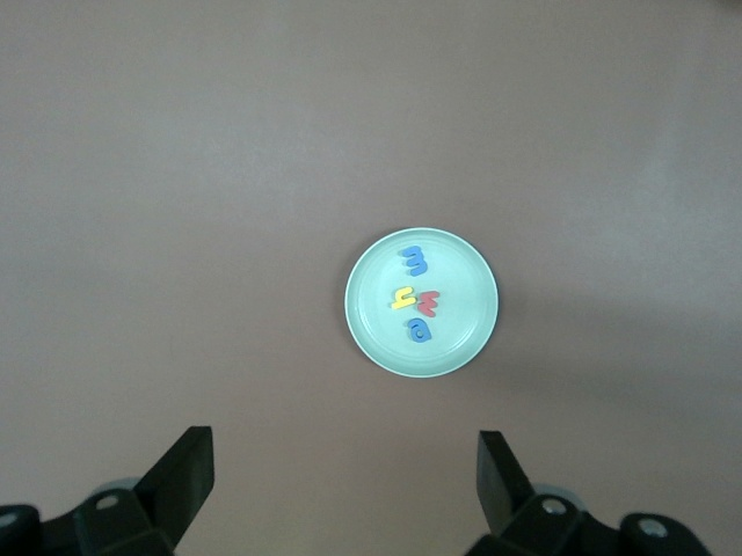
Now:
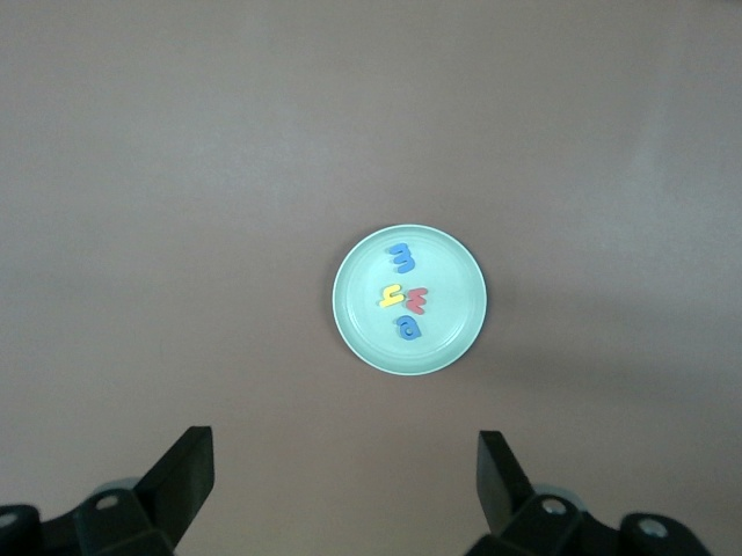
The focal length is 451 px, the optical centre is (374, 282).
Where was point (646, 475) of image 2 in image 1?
[650, 482]
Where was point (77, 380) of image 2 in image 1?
[85, 374]
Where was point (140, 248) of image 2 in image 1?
[153, 244]
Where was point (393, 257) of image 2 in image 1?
[406, 260]
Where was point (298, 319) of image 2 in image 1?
[309, 318]
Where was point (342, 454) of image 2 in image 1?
[349, 454]
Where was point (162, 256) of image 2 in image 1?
[175, 253]
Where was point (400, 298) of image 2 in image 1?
[412, 300]
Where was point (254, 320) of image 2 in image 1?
[265, 318]
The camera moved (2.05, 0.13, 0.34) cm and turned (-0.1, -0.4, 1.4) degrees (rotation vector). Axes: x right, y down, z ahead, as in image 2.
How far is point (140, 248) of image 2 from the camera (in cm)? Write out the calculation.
In image 1: (153, 244)
Lens distortion: small
Without the rotation = (153, 244) rotated by (0.1, 0.4, -1.4) degrees = (156, 249)
Shift in x = 156 - 140 = 16 px
Pixels from centre = 156 - 374 = -218 px
Depth = (focal length · move right - pixels from centre · move ahead) / shift = (451 · 2.05 - (-218) · 0.34) / 16 = (924.55 - (-74.12)) / 16 = 998.67 / 16 = 62.4 cm
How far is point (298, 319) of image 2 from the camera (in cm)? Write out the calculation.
In image 1: (309, 318)
Lens distortion: small
Without the rotation = (309, 318) rotated by (0.1, 0.4, -1.4) degrees = (313, 319)
Shift in x = 313 - 298 = 15 px
Pixels from centre = 313 - 374 = -61 px
Depth = (focal length · move right - pixels from centre · move ahead) / shift = (451 · 2.05 - (-61) · 0.34) / 15 = (924.55 - (-20.74)) / 15 = 945.29 / 15 = 63.0 cm
